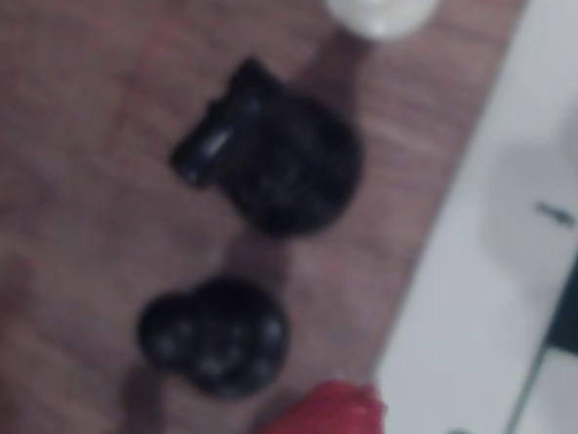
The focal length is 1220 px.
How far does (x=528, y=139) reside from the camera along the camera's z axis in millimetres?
183

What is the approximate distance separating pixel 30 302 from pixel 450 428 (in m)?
0.076

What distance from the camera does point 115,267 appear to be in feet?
0.658

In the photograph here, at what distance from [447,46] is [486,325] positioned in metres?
0.045

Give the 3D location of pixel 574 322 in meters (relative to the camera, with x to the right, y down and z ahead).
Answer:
(0.043, 0.016, 0.178)

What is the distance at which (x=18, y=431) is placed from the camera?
0.202 m

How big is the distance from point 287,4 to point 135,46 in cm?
2.8

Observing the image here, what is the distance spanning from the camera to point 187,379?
19.4cm

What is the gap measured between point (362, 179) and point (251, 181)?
0.91 inches

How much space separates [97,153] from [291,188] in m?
0.043

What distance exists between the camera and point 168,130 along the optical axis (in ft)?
0.661

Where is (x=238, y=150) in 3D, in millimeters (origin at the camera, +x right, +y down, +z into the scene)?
(-7, -9, 160)

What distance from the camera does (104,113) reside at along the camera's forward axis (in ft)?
0.674

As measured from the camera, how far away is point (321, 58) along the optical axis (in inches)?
7.71

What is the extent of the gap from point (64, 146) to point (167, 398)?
0.047m

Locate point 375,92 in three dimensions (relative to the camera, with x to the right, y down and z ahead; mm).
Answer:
(14, -20, 193)

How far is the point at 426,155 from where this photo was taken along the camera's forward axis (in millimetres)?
189

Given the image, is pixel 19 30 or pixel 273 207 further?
pixel 19 30

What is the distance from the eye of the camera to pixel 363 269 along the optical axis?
18.9 centimetres

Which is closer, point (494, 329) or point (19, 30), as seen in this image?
point (494, 329)

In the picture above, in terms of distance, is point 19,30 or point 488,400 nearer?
point 488,400
